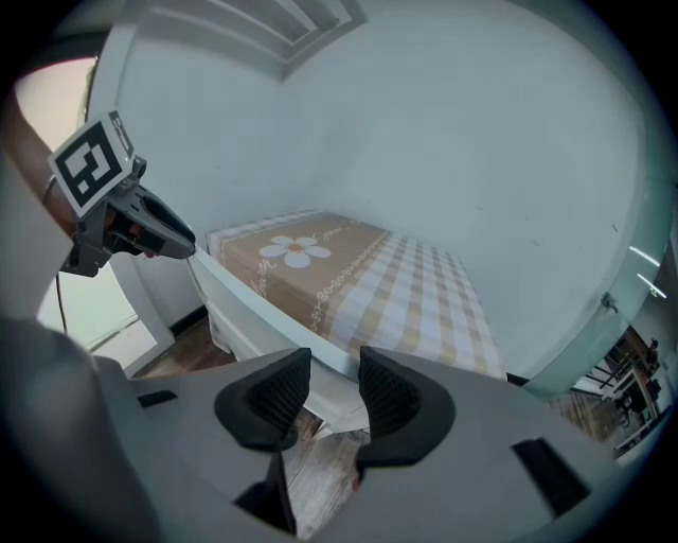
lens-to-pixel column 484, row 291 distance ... 0.675 m
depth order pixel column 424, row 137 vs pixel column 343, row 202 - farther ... Pixel column 343, row 202
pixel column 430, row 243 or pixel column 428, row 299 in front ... Pixel column 428, row 299
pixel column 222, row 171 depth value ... 0.692 m
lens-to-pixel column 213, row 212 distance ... 0.748 m
